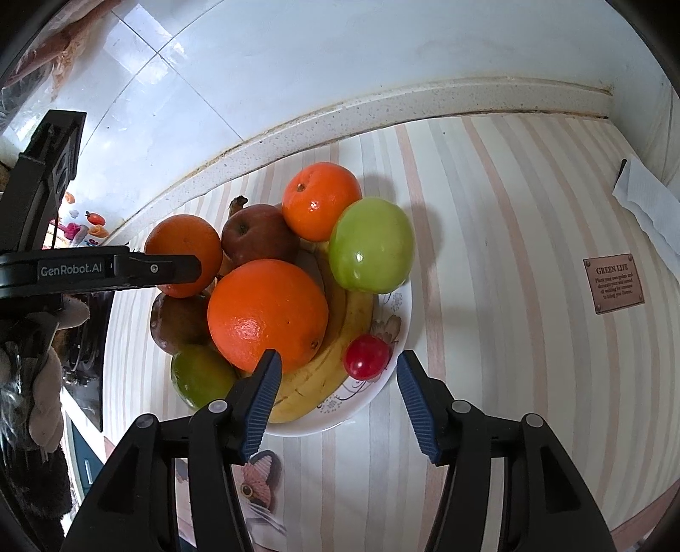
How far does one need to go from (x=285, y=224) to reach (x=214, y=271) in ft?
0.220

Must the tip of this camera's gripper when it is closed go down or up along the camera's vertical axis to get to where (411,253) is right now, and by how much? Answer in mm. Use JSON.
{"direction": "up", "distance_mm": 57}

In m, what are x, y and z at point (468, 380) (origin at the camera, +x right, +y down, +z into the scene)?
(0.095, 0.067, 0.166)

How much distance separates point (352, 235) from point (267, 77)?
235 millimetres

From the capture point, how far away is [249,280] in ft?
0.483

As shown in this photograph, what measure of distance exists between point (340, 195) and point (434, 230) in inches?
3.65

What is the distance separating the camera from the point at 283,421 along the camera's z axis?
175 millimetres

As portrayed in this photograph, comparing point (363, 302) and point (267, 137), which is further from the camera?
point (267, 137)

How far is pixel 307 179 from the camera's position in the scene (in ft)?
0.578

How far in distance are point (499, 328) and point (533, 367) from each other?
0.138 ft

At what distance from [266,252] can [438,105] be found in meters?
0.262

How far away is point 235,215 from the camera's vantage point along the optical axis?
0.195 m

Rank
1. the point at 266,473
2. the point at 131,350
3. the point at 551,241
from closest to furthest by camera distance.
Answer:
the point at 551,241
the point at 266,473
the point at 131,350

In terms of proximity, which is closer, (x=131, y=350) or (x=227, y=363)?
(x=227, y=363)

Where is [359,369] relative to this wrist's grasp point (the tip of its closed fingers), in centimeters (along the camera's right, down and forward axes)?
(1.2, 1.4, 2.8)

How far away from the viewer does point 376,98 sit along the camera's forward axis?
24.2 centimetres

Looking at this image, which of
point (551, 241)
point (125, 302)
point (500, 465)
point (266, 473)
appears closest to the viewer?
point (500, 465)

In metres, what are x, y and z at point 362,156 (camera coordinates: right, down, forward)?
(0.028, -0.151, 0.273)

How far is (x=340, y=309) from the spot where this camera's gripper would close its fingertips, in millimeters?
54

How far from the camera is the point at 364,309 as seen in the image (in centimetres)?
18.3

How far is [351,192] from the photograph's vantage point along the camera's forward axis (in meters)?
0.174

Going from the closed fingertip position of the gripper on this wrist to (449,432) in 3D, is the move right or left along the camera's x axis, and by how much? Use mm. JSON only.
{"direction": "right", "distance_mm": 34}

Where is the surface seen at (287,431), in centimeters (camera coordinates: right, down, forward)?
(-3.7, 10.5, 17.1)

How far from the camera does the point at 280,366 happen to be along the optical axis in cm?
11.4

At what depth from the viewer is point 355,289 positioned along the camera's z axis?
157 millimetres

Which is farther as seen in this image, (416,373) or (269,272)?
(269,272)

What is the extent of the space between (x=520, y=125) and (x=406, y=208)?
0.631 ft
